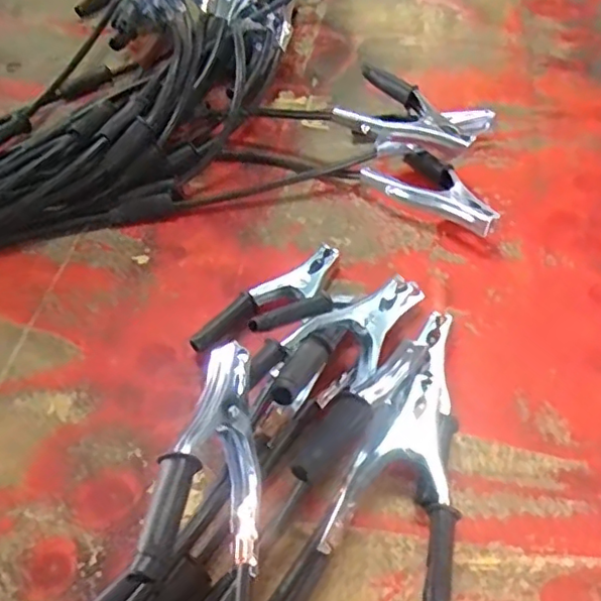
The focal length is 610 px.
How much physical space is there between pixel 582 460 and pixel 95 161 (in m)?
0.49

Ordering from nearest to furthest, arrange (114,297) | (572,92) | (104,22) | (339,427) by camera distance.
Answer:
(339,427) < (114,297) < (572,92) < (104,22)

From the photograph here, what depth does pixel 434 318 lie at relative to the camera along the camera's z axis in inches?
18.87

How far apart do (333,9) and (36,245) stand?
1.719 ft

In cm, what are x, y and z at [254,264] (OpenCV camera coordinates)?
(-4.2, -3.3, 55.6)

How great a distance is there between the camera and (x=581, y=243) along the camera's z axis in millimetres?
547

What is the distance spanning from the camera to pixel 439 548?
35.6cm

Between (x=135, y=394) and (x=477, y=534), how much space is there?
10.47 inches

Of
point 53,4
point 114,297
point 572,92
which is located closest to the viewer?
point 114,297

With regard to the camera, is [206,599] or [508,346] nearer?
[206,599]

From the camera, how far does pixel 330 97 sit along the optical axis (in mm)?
715

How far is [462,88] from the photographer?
0.71 meters

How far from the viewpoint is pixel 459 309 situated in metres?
0.51

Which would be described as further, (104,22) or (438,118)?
(104,22)

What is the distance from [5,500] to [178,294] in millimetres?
209

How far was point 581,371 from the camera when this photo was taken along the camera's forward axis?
1.535 ft

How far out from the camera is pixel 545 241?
1.810 feet

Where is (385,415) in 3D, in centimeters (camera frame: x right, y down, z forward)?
(5.9, 8.0, 42.2)

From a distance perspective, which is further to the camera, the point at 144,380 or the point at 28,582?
the point at 144,380

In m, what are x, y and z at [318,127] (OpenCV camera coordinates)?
(0.020, -0.194, 0.688)

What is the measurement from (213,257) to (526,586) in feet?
1.19

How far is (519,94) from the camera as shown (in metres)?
0.70

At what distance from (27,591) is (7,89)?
0.62 metres
